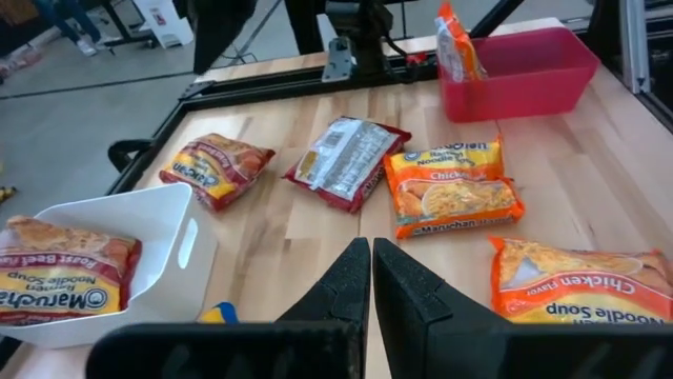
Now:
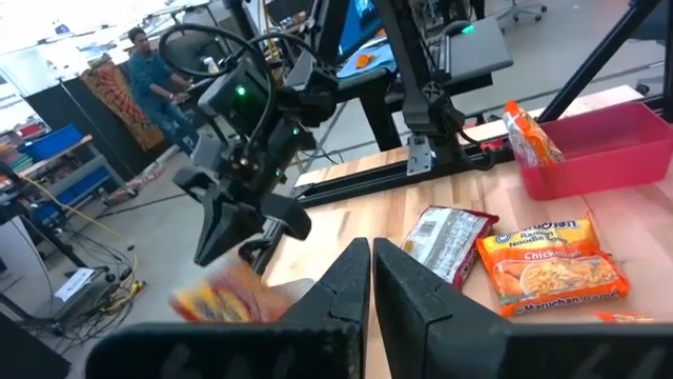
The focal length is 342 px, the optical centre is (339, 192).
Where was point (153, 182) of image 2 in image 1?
[24, 70]
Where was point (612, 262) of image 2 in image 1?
[513, 188]
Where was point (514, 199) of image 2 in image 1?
[430, 120]
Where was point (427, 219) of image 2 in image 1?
[335, 129]
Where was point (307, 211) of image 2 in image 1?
[204, 112]
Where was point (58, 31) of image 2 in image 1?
out of view
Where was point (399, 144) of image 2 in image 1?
[320, 49]
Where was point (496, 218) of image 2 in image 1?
[409, 135]
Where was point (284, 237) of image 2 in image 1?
[172, 139]
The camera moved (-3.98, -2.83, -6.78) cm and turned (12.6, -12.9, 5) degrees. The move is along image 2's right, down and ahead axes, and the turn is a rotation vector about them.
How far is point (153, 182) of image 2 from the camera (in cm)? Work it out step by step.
Match in image 1: (24, 70)
Lens distortion: small
Without the rotation = (24, 70) rotated by (-12.6, 12.9, -5) degrees = (148, 181)
Disparity in x = 148 − 153 = -5 px, too small to triangulate
Depth by eye ≈ 515.0 cm
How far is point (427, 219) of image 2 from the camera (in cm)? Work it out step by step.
Match in image 1: (335, 129)
Lens distortion: small
Without the rotation = (335, 129) rotated by (-12.6, 12.9, -5) degrees = (411, 202)
Disparity in y = 202 − 219 = -17 px
Pixels from centre = 202 − 192 = 10 px
Depth = (focal length × move down − pixels from centre × move ahead) / disparity = (342 × (-2.83) − 10 × (-6.78)) / (-17) = (-967.86 − (-67.8)) / (-17) = -900.06 / (-17) = 52.9 cm
